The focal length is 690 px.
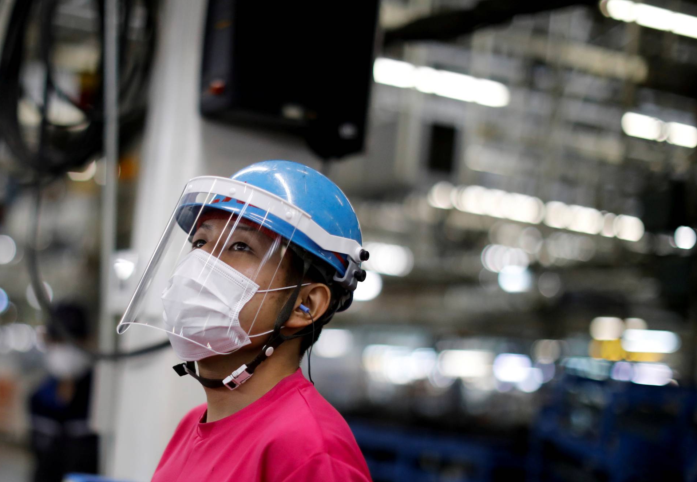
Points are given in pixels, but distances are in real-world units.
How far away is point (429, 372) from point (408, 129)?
14.2m

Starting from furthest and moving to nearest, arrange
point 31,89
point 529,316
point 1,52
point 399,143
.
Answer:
point 529,316 > point 399,143 > point 31,89 > point 1,52

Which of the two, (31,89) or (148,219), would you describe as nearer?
(148,219)

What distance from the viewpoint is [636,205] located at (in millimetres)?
8251

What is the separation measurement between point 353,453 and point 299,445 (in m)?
0.12

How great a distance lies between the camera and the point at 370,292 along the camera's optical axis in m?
17.9

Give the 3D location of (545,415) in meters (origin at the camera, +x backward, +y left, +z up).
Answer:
(-7.20, -2.05, -1.81)

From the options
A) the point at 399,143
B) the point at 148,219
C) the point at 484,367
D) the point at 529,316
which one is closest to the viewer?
the point at 148,219

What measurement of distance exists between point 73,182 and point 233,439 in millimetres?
5804

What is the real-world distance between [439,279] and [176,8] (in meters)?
16.7

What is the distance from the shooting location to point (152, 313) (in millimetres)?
2600

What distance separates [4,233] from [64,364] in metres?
4.49

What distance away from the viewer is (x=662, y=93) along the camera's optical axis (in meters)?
8.75

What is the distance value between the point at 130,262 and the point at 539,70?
818cm

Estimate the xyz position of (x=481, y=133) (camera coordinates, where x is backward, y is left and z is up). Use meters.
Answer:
(-11.29, -2.16, 1.75)

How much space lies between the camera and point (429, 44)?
8419 millimetres

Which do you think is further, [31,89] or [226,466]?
[31,89]

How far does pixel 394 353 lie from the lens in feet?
83.5

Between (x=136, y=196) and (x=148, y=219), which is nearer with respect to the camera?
(x=148, y=219)

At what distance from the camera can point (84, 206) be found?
837 centimetres

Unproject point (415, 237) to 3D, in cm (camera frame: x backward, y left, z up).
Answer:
(-1686, -163, 9)

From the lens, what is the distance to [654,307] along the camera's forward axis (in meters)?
15.2

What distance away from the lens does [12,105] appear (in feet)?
12.3
